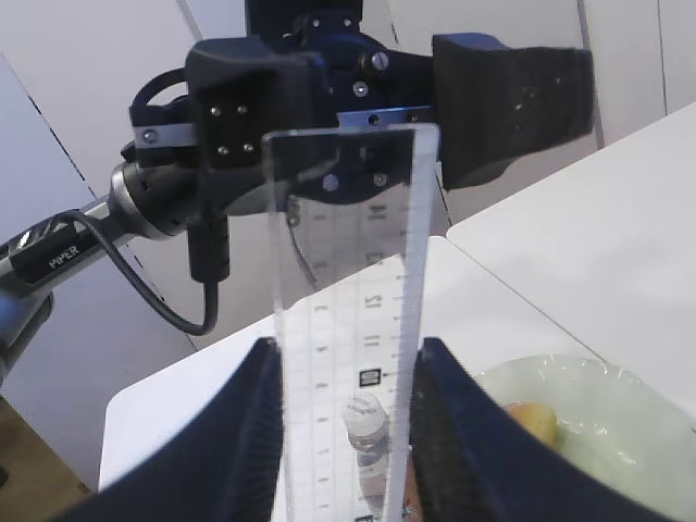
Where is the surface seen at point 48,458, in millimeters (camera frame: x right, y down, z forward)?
(-1175, 849, 2097)

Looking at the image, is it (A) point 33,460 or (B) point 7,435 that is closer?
(A) point 33,460

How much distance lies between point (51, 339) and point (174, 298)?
12.31 inches

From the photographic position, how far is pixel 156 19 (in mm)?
1050

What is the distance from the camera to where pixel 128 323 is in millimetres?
1347

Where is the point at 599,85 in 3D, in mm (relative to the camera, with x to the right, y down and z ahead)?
(621, -386, 1337)

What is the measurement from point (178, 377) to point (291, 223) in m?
0.834

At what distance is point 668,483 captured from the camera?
0.437 metres

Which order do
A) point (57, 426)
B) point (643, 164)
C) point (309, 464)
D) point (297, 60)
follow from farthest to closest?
point (57, 426), point (643, 164), point (297, 60), point (309, 464)

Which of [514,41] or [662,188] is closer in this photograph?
[662,188]

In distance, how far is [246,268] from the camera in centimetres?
129.1

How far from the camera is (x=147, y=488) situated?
0.066 m

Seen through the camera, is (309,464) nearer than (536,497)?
No

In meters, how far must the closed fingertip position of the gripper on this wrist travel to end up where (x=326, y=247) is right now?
0.030

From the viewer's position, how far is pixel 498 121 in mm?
175

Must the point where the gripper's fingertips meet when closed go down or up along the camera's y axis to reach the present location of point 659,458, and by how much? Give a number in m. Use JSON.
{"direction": "down", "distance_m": 0.159}

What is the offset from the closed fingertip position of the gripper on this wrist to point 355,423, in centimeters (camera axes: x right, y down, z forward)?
(0.2, 1.7, 0.4)

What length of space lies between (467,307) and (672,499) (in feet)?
1.159

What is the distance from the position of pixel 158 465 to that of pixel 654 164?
0.972 metres

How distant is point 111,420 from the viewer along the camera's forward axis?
83.4 cm

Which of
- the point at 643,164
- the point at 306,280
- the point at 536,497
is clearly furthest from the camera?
the point at 643,164

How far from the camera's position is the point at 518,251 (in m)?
0.813

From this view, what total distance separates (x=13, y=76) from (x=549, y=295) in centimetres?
105.4

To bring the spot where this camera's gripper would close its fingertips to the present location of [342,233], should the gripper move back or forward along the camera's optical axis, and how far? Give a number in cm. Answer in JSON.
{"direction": "back", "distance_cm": 1.8}

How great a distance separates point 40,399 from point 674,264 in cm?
146.5

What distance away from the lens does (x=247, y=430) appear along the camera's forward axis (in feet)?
0.265

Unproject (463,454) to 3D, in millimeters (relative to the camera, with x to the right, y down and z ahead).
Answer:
(16, 30, 75)
